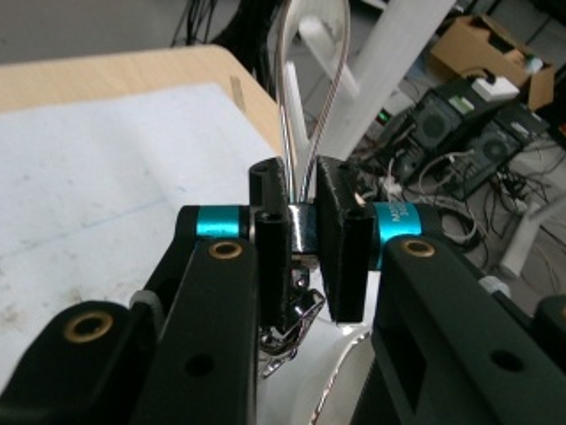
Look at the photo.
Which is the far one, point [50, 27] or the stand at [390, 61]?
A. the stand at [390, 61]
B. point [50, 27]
B

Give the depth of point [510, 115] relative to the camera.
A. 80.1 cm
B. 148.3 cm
B

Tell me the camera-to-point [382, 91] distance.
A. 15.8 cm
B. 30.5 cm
A

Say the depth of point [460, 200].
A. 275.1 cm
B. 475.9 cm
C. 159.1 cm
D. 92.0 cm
C

